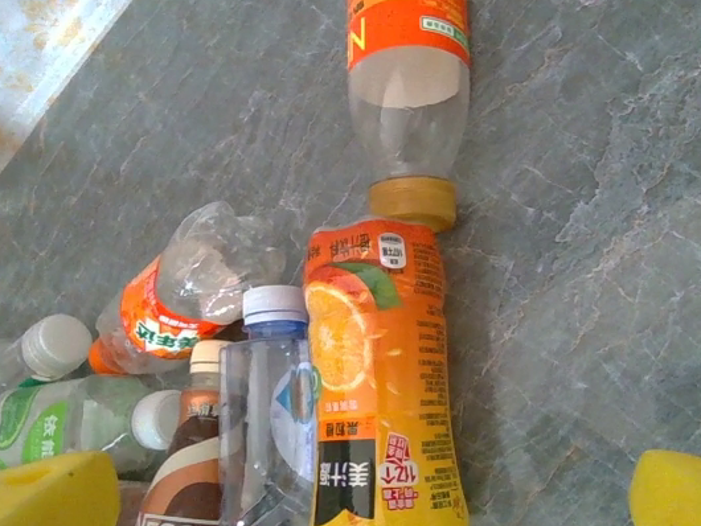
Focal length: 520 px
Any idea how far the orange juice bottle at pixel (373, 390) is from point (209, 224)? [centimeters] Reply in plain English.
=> The real-world distance between the orange juice bottle at pixel (373, 390) and point (209, 224) is approximately 13.2 cm.
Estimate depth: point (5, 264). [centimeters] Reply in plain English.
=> Point (5, 264) sits 50.2 cm from the camera.
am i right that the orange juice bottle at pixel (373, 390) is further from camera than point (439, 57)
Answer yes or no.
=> No.
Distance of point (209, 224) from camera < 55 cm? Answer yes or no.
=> Yes.
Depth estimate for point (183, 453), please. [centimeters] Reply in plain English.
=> Relative to the camera, point (183, 453) sits at a depth of 25.8 cm.
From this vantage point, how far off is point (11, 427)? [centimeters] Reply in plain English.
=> The distance from the camera to point (11, 427) is 32.6 cm.
